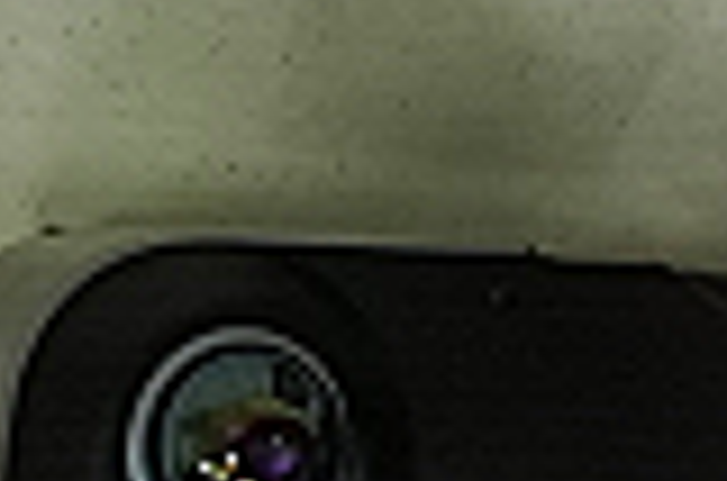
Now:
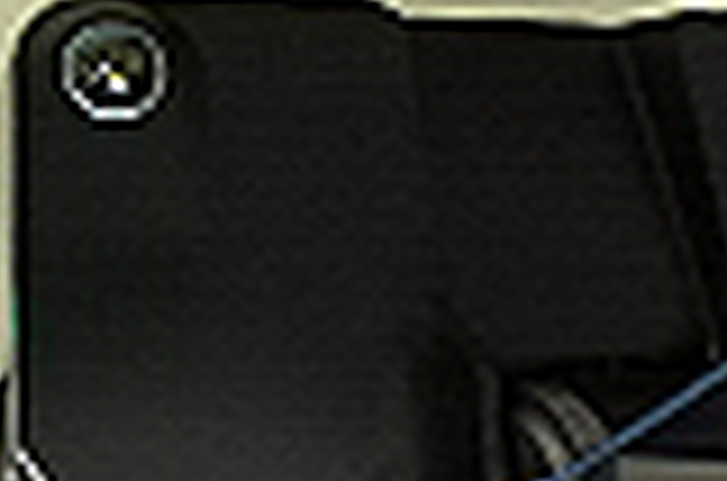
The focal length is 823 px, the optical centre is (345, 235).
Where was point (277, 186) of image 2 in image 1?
out of view
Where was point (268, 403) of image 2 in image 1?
out of view
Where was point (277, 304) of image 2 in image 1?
out of view
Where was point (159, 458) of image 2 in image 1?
out of view
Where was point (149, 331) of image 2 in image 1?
out of view
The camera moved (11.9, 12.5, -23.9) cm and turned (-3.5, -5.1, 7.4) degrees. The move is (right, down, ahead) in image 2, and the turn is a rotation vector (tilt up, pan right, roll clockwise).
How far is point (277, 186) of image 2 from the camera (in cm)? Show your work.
Same point in image 1: out of view, so can't triangulate
Depth by eye ≈ 45.8 cm
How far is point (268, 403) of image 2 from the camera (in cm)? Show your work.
Same point in image 1: out of view, so can't triangulate
Depth by eye ≈ 42.3 cm
